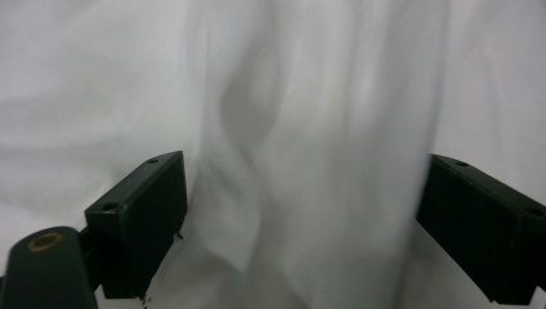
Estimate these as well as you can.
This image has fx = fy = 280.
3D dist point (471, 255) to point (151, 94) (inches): 5.3
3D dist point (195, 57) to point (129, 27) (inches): 1.9
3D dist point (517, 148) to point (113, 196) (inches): 6.6
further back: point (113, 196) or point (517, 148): point (517, 148)
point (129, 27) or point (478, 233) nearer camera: point (478, 233)
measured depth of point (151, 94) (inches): 5.2
